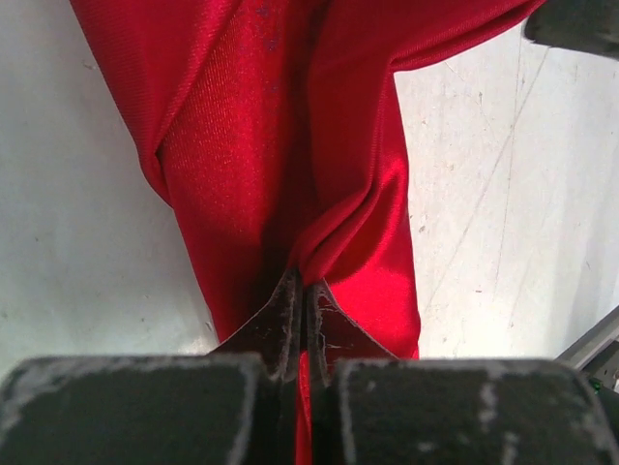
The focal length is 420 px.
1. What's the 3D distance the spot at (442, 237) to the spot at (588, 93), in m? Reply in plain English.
Going straight from the spot at (442, 237) to the spot at (588, 93) covers 0.160m.
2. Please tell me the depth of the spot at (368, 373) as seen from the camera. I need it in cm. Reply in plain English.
In this image, the depth of the spot at (368, 373) is roughly 3.3cm.
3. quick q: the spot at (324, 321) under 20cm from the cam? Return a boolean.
True
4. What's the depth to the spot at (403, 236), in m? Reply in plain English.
The distance from the camera to the spot at (403, 236) is 0.167m.
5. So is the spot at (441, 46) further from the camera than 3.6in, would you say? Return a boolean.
True
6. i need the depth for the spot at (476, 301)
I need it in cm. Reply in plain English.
Along the camera's viewing axis, the spot at (476, 301) is 24.6cm out.
